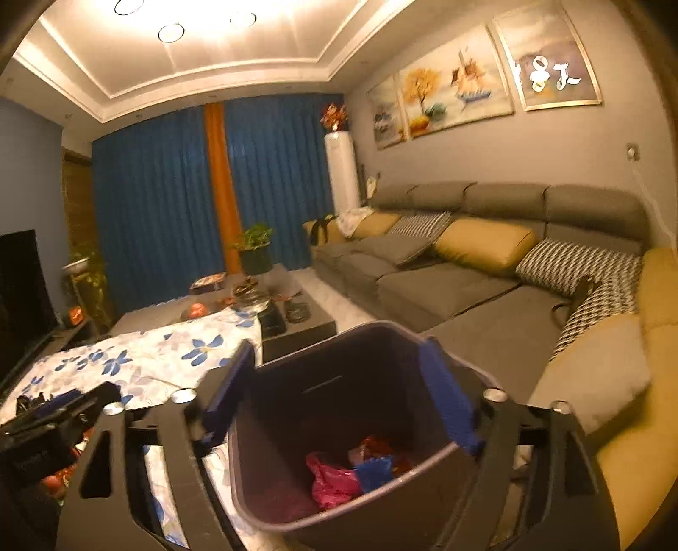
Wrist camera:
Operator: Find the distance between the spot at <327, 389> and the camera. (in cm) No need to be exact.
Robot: 34 cm
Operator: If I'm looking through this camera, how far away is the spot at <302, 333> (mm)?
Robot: 1010 mm
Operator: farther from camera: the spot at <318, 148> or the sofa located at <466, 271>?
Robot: the spot at <318, 148>
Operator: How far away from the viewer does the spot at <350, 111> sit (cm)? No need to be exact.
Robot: 311 cm
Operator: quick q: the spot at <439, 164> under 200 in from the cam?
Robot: yes
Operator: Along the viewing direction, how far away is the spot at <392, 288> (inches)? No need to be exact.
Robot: 55 in
